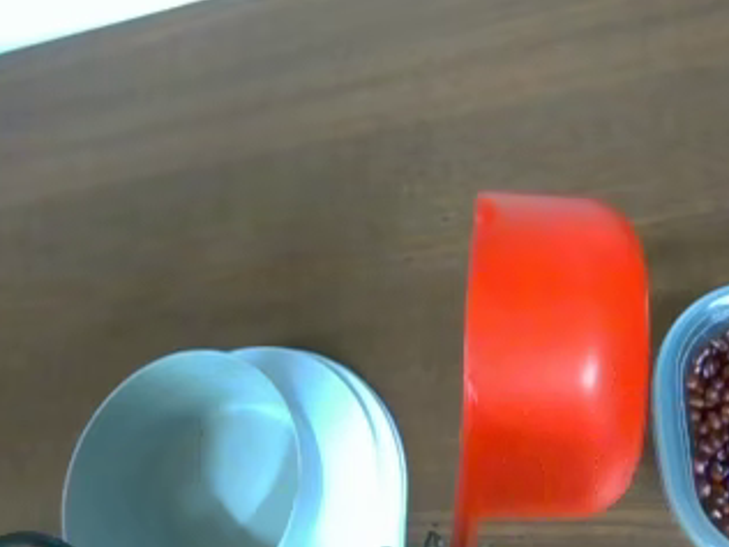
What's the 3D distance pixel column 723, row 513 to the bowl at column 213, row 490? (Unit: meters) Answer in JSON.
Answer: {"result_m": 0.24}
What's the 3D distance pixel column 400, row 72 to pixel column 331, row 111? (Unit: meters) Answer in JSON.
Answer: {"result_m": 0.05}
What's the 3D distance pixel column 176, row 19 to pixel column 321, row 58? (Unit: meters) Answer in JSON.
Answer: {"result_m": 0.14}
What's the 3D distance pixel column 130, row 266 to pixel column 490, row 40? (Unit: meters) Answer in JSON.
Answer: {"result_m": 0.27}
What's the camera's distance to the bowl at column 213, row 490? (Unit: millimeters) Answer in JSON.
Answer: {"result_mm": 375}
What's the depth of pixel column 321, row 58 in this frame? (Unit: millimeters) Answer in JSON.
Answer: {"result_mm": 526}
